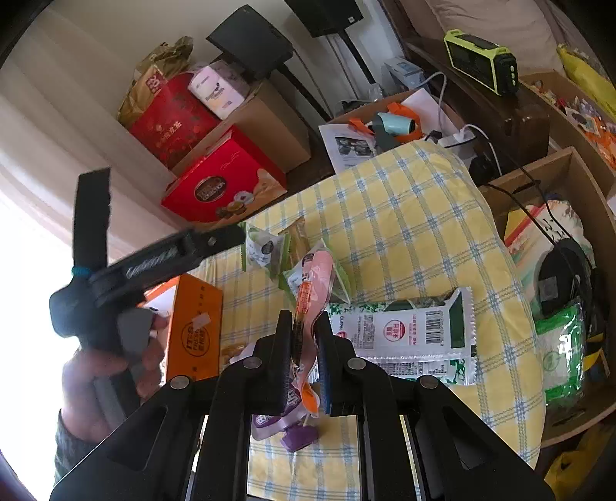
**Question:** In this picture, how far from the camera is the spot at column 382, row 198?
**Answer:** It's 25.0 centimetres away.

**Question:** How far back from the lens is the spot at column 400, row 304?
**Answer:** It's roughly 17.7 centimetres from the lens.

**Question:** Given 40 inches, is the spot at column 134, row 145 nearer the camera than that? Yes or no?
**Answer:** yes

